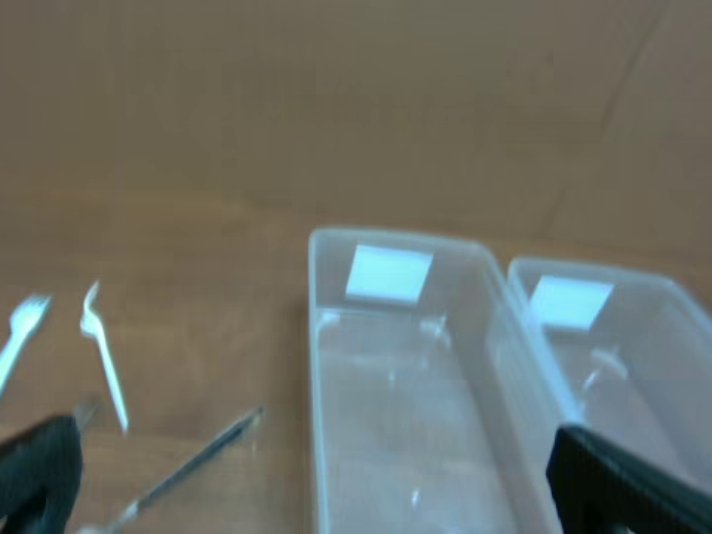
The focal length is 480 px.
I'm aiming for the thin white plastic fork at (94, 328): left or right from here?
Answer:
left
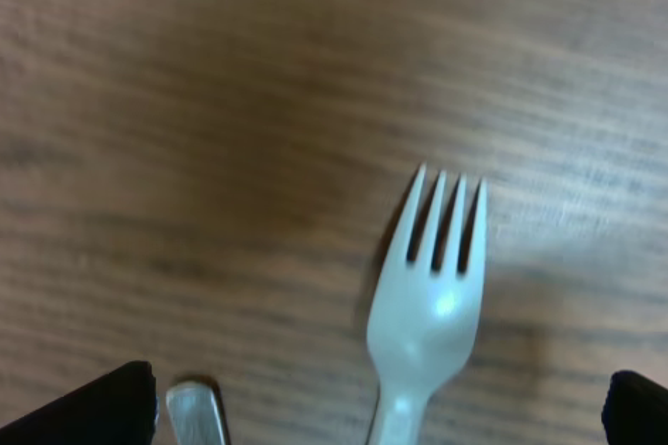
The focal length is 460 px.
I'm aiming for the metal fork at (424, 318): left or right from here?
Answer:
right
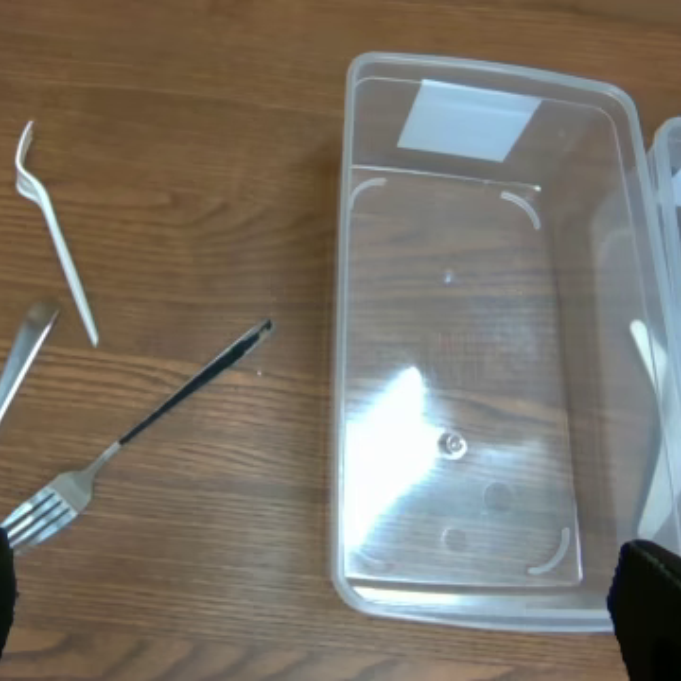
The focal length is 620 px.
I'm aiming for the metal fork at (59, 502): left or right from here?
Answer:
left
